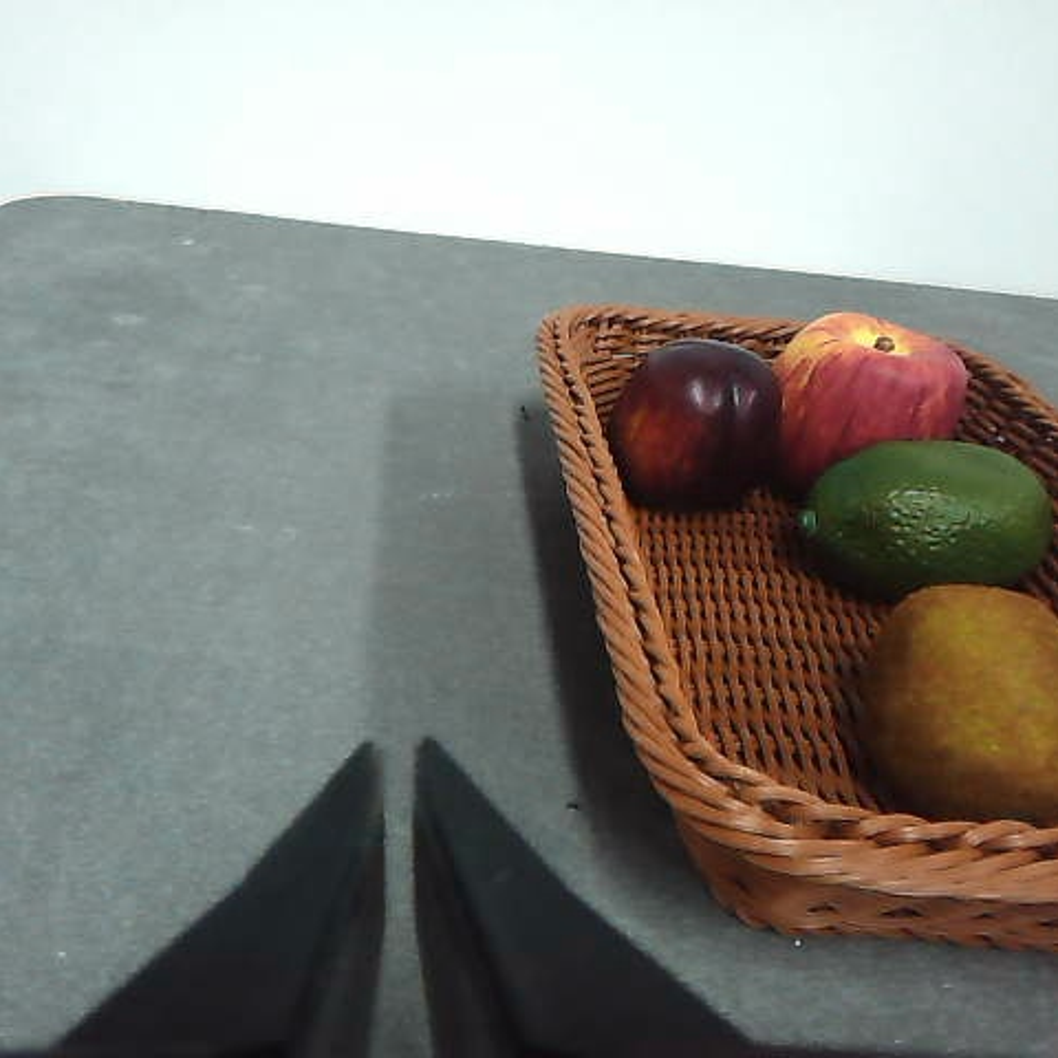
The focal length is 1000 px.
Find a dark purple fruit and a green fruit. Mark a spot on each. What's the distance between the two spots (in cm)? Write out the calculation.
Dark purple fruit: at (697, 422), depth ≈ 36.2 cm
Green fruit: at (929, 514), depth ≈ 32.4 cm
Gap in the image plane ≈ 7.1 cm
Depth gap = 36.2 - 32.4 = 3.8 cm
Distance = √(gap in the image plane² + depth gap²) = √(7.1² + 3.8²) = 8.1 cm
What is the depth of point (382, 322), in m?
0.56
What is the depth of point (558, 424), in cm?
34.7
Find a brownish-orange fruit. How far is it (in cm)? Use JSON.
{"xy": [979, 702], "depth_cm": 24.2}
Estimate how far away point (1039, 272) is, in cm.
72.0
